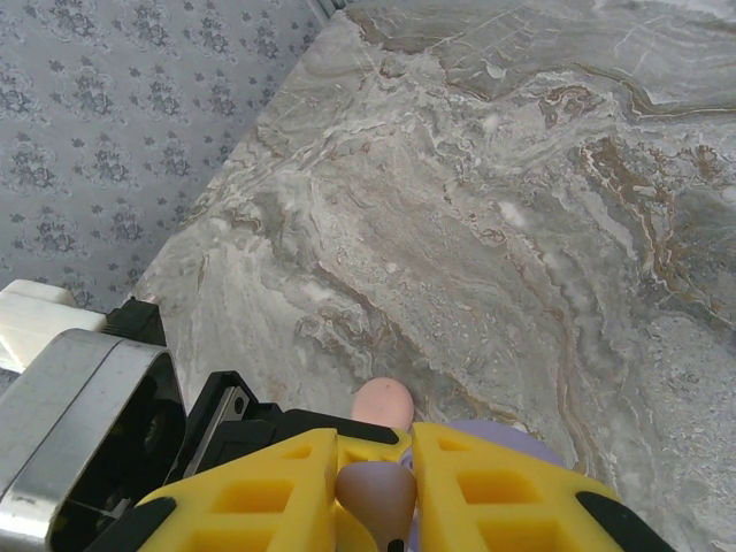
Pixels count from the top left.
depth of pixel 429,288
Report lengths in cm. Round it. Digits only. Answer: 38
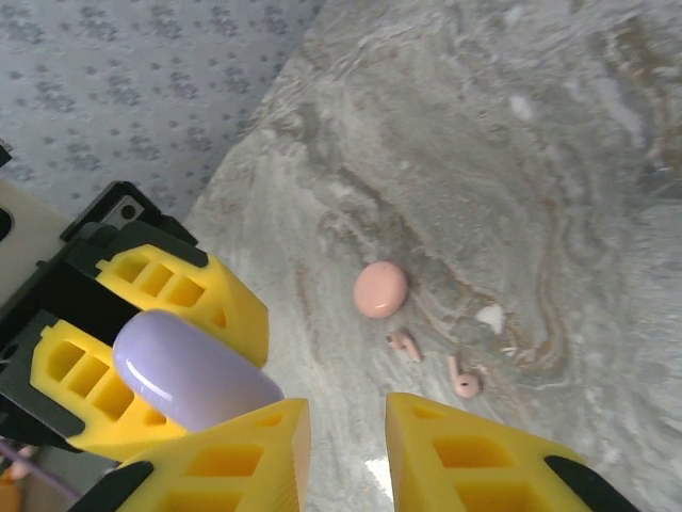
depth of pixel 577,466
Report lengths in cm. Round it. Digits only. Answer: 6
